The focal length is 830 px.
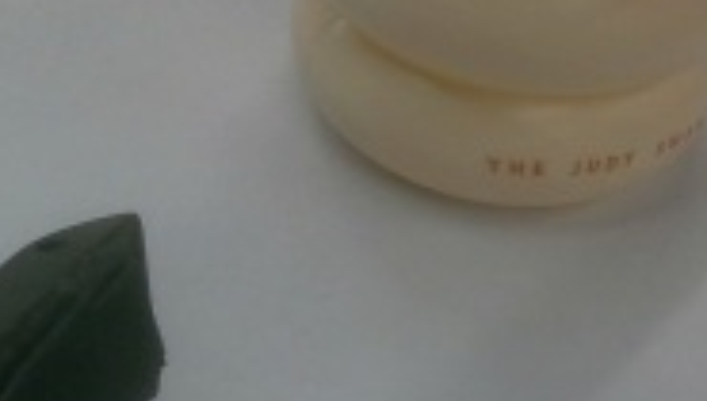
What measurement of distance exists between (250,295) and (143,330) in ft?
0.270

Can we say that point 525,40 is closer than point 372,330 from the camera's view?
Yes

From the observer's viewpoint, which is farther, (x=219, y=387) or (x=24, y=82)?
(x=24, y=82)

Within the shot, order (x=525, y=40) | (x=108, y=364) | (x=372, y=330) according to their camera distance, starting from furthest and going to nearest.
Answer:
(x=372, y=330)
(x=525, y=40)
(x=108, y=364)

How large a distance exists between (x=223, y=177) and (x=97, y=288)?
0.112 meters

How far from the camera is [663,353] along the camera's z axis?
16.5 cm

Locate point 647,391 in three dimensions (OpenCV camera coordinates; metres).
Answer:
(0.058, 0.038, 0.159)

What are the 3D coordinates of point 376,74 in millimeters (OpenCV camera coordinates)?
(5, -26, 172)

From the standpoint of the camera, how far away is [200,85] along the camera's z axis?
214 mm

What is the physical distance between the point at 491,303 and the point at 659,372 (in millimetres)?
37

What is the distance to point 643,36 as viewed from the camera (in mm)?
147

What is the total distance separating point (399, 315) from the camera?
0.560 ft

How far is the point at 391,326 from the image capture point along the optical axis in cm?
16.9

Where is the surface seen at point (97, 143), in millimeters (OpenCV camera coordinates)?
(-59, -13, 200)

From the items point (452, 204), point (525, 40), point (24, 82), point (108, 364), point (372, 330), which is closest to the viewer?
point (108, 364)

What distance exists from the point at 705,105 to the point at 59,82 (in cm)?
15.5

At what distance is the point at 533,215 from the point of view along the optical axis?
0.618ft

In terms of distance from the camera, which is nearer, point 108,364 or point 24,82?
point 108,364

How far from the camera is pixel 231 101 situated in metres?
0.210

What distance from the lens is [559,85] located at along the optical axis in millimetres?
153

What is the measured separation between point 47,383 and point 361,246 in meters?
0.112

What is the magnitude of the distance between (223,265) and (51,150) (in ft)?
0.173

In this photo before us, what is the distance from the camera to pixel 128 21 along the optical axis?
0.753ft
